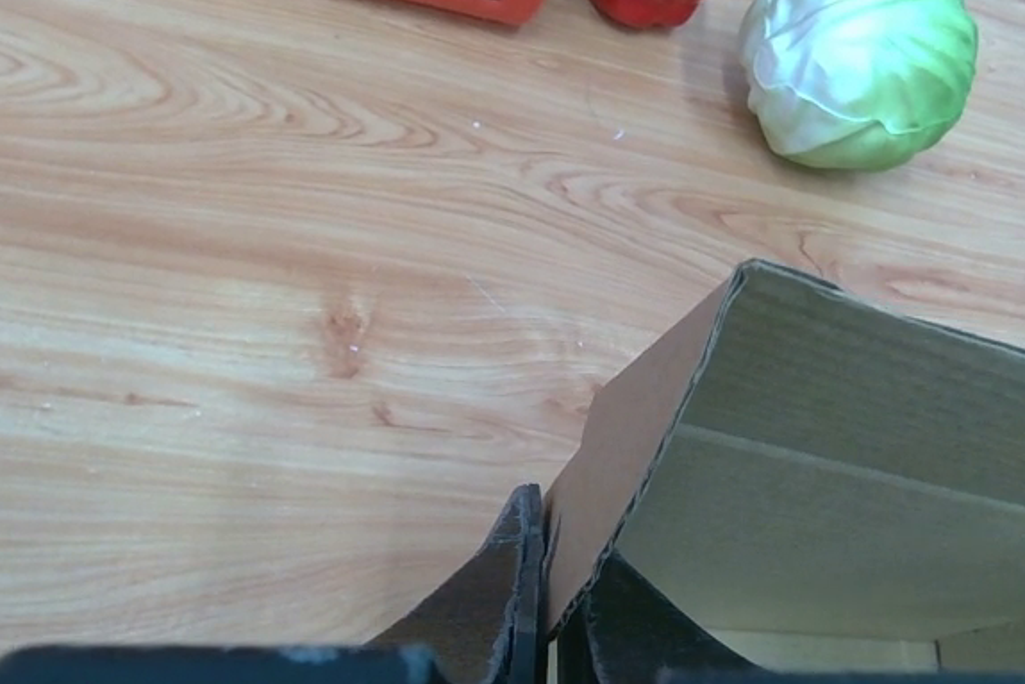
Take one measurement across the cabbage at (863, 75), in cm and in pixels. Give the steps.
True size ≈ 9.1 cm
Endpoints: (749, 75), (974, 75)
Size in the image = 974 − 749 = 225 px
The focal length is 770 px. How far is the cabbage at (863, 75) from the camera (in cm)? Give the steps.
Depth = focal length × true size ÷ size in the image = 770 × 9.1 ÷ 225 = 31.1 cm
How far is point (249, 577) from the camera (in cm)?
22.5
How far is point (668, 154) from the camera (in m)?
0.346
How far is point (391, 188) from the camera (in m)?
0.297
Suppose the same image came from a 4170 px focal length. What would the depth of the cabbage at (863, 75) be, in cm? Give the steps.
Depth = focal length × true size ÷ size in the image = 4170 × 9.1 ÷ 225 = 168.7 cm
